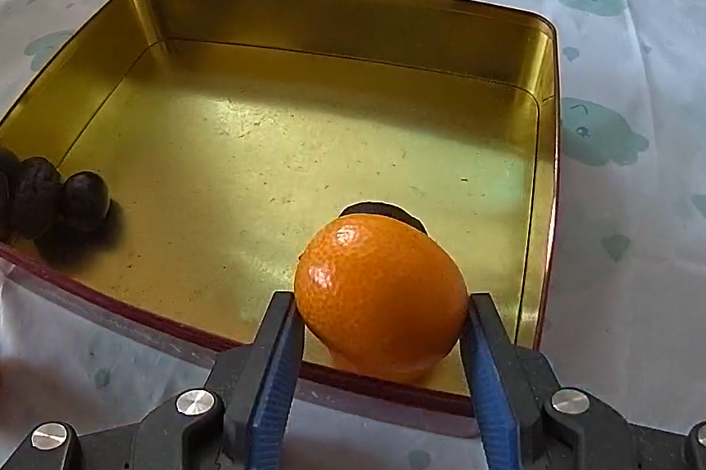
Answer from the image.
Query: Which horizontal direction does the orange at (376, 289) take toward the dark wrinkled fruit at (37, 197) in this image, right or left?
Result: left
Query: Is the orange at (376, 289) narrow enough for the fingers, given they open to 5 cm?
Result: yes
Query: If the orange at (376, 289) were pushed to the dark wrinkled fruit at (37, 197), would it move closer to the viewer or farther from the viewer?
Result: farther
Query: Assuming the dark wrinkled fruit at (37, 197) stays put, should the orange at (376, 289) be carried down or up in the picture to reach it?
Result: up
